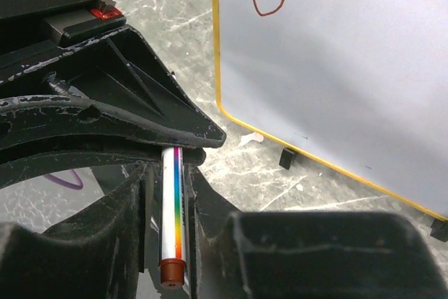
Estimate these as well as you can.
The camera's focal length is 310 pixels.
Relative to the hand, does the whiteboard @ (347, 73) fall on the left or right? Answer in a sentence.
To center on the whiteboard @ (347, 73), the arm must translate right.
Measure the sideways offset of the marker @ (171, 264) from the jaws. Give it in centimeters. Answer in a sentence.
Centering the tool tip on the marker @ (171, 264) calls for a sideways translation of 0.3 cm to the right.
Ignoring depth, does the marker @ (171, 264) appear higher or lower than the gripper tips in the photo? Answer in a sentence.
The marker @ (171, 264) is lower in the photo.
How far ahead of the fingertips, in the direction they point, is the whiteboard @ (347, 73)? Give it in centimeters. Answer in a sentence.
Counting only the direction the gripper points, the whiteboard @ (347, 73) is ahead of the jaw tips by 11.2 cm.
